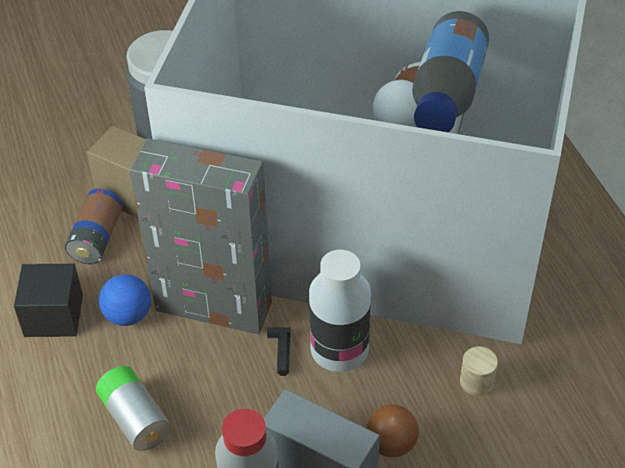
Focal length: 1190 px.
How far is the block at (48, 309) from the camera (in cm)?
99.2
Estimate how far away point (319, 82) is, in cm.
108.6
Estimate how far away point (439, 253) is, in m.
0.920
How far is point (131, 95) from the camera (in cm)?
103.0
